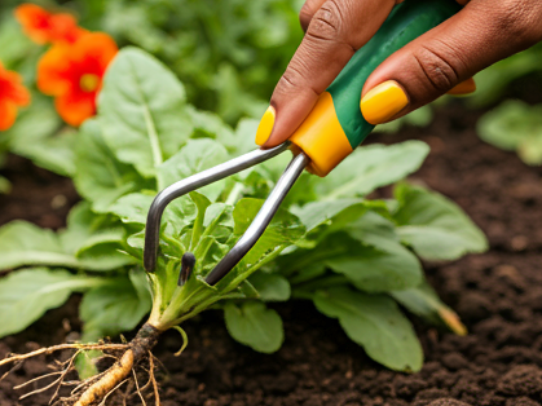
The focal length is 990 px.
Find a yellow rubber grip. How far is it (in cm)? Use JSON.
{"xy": [322, 137], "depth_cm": 36.9}
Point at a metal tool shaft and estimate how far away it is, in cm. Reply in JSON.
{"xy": [192, 186], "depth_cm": 36.6}
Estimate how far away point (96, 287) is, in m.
0.45
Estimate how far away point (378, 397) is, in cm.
42.9
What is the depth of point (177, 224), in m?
0.41
